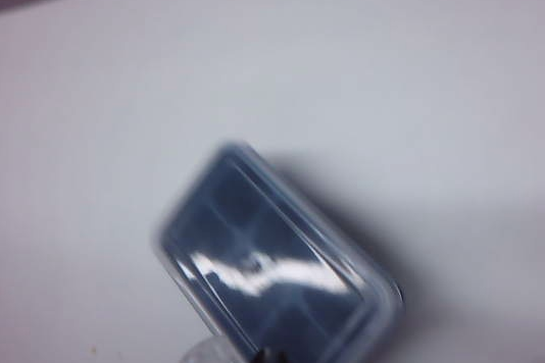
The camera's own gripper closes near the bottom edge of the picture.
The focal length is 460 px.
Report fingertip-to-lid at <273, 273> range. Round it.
about 10 cm

